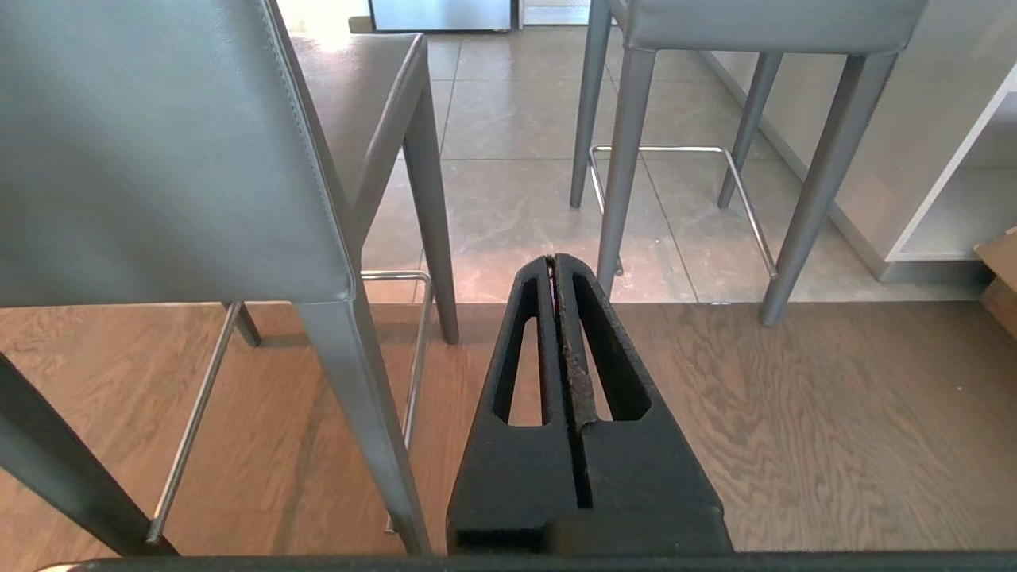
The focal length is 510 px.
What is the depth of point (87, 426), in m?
0.890
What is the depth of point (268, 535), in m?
0.764
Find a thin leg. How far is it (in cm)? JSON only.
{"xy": [867, 70], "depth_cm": 73.0}
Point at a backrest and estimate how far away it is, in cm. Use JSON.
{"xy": [171, 205], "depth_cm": 28.2}
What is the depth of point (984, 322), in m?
1.086
